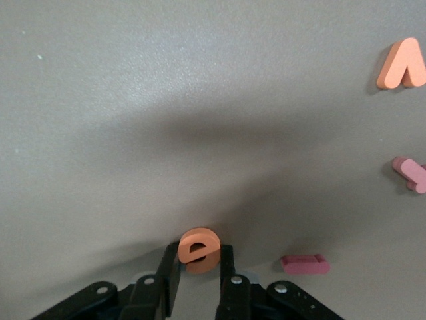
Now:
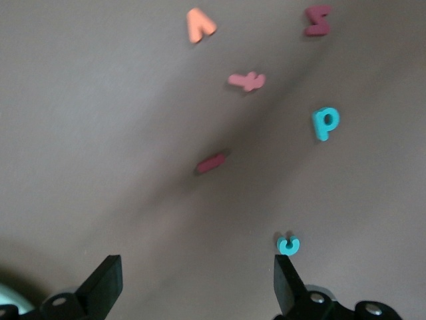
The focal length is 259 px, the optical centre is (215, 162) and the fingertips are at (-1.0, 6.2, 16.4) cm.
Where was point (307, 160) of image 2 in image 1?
out of view
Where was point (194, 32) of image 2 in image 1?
[392, 73]
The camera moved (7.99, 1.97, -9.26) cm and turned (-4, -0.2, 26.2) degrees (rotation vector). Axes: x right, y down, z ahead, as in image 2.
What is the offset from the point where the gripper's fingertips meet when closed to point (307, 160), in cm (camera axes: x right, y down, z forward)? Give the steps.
Match in image 1: out of view, so can't triangulate
Depth ≈ 27.7 cm
Right of the camera ≈ 10.0 cm
Down from the camera ≈ -0.3 cm
From the fingertips = (right, down, depth) − fingertips = (10.0, -0.3, 27.7) − (-1.0, 6.2, 16.4) = (11.0, -6.5, 11.3) cm
Would closing now pinch that exact spot? no
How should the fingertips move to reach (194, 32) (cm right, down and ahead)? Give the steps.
Match in image 1: (392, 73)
Lens distortion: small
Without the rotation = (392, 73) rotated by (4, 0.2, -26.2) degrees = (336, -20)
Parallax in x = 336 − 194 = 142 px
Pixels from centre = 336 − 215 = 121 px
Depth = (focal length × move right − pixels from centre × move ahead) / parallax = (259 × 7.99 − 121 × (-9.26)) / 142 = (2069.41 − (-1120.46)) / 142 = 3189.87 / 142 = 22.5 cm
Right of the camera = (x − centre x) × depth / focal length = (194 − 215) × 22.5 / 259 = -1.8 cm
Down from the camera = (y − centre y) × depth / focal length = (32 − 162) × 22.5 / 259 = -11.3 cm
From the fingertips = (right, down, depth) − fingertips = (-1.8, -11.3, 22.5) − (-1.0, 6.2, 16.4) = (-0.8, -17.5, 6.1) cm
Would closing now pinch that exact spot? no
